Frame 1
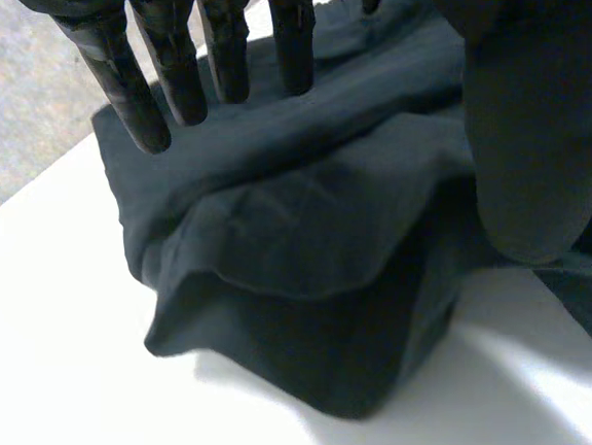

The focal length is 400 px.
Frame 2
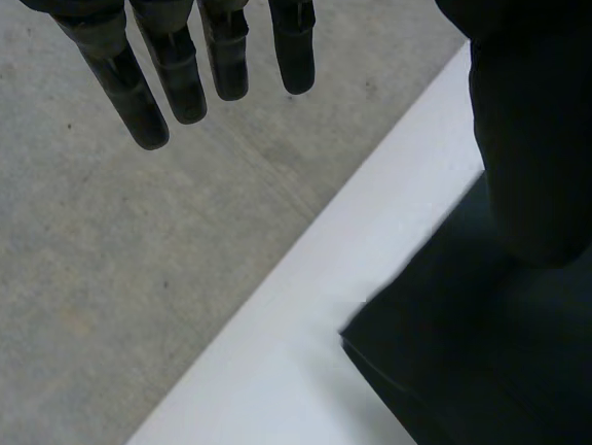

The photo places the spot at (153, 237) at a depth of 53 cm.
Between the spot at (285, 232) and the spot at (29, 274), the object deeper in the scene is the spot at (285, 232).
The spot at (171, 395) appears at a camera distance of 51 cm.
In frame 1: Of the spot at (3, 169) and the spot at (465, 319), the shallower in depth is the spot at (465, 319).
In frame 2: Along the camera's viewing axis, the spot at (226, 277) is 57 cm out.
